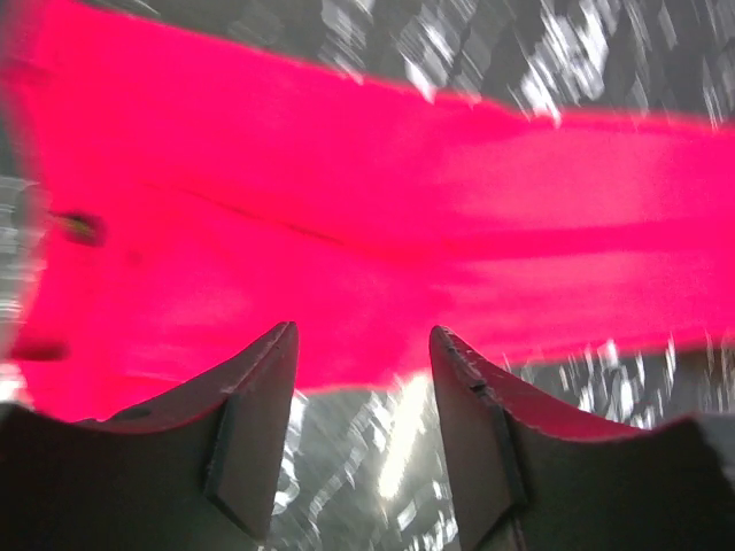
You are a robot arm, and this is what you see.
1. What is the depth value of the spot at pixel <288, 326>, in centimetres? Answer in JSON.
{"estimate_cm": 14}
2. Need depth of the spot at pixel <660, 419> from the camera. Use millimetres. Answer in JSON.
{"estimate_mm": 425}
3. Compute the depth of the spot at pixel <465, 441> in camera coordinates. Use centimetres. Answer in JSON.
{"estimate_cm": 10}
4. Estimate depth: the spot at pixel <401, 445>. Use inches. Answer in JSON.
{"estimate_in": 13}
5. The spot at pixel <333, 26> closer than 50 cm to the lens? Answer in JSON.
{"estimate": true}
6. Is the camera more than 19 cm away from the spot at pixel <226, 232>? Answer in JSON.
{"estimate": true}
